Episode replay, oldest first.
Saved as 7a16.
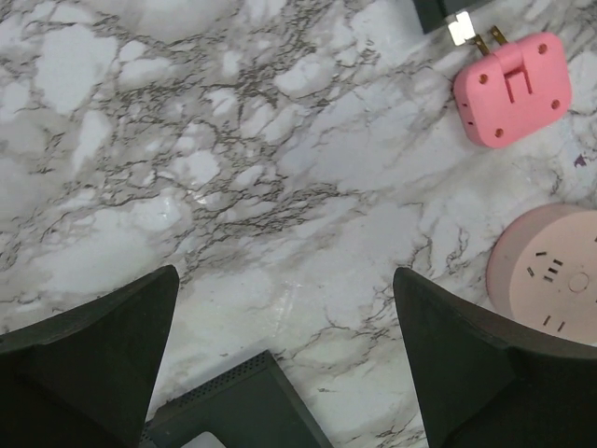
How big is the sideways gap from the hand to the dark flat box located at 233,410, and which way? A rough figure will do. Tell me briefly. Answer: That's 0.04 m to the left.
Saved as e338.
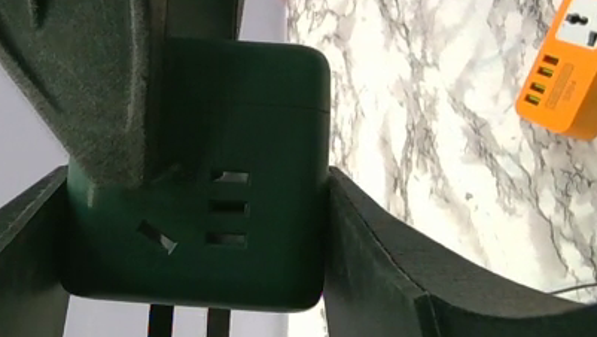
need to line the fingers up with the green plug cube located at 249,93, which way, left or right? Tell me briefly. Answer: Going by the photo, right.
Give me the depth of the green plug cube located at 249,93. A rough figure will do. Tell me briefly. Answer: Around 0.12 m.
